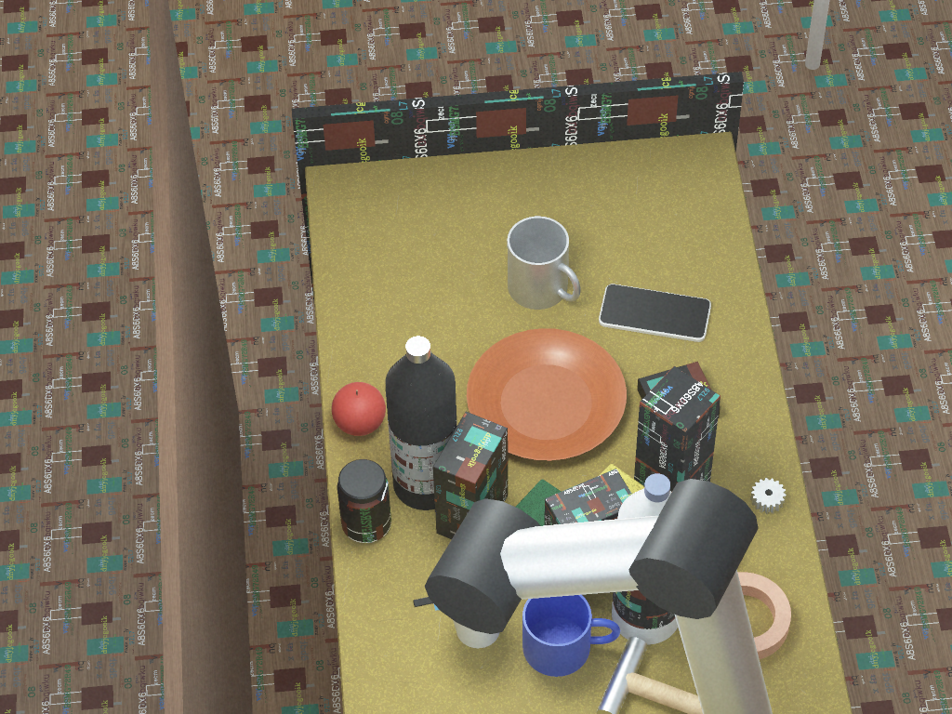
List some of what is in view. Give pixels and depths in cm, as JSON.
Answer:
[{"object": "box", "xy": [469, 470], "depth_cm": 297.5}, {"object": "plate", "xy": [548, 392], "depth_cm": 323.4}]

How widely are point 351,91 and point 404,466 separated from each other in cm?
151.0

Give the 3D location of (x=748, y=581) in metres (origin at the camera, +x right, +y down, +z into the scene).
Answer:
(0.349, 0.287, 3.036)

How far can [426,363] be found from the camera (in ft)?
9.561

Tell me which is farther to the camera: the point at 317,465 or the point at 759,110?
the point at 759,110

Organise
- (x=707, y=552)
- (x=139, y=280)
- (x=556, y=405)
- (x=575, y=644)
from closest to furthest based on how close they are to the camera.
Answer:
(x=707, y=552) → (x=575, y=644) → (x=556, y=405) → (x=139, y=280)

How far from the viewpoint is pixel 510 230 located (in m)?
3.272

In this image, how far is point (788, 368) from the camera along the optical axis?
4.043m

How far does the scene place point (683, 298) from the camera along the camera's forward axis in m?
3.317

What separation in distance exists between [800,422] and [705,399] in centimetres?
103.1

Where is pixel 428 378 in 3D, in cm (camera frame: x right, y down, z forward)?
(-5.9, 2.7, 292.5)

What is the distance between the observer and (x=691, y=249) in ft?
11.082

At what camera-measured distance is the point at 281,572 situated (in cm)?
382.7

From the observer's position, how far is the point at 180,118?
3.248 metres

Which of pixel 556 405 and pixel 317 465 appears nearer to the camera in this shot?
pixel 556 405

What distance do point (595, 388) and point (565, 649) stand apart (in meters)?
0.442

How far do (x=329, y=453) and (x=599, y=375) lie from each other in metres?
0.383

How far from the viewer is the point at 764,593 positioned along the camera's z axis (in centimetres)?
302.7
